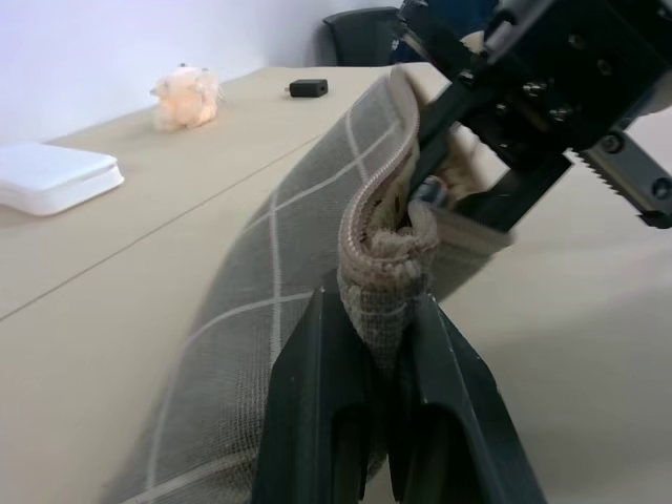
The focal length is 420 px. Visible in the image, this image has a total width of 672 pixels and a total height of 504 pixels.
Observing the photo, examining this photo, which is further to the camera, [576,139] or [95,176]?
[95,176]

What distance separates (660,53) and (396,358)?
0.342 feet

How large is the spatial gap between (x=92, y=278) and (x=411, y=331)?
0.849ft

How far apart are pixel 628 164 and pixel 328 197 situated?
3.36 inches

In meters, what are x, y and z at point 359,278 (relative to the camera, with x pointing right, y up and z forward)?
(0.004, -0.004, 0.061)

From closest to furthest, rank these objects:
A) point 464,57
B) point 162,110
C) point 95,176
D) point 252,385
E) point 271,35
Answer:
point 252,385 → point 464,57 → point 95,176 → point 162,110 → point 271,35

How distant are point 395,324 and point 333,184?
7.2 centimetres

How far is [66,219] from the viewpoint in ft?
1.124

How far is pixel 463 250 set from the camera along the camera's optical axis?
0.408 ft

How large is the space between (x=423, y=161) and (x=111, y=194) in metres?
0.345

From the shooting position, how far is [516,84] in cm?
11.3

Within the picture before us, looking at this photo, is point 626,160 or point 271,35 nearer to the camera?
point 626,160

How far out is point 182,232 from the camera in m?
0.301

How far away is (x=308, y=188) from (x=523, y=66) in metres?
0.071

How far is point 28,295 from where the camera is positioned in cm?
25.5

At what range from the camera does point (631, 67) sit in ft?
0.340

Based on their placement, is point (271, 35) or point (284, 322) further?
point (271, 35)

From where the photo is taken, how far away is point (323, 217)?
12.3 centimetres

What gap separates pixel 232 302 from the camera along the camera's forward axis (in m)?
0.127

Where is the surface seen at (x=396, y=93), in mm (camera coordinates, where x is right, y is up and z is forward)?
(19, 49, 125)

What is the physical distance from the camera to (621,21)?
0.101 m

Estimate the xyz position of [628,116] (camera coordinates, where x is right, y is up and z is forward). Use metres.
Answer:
(0.079, 0.037, 0.109)

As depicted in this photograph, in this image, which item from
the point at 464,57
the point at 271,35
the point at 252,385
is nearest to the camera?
the point at 252,385
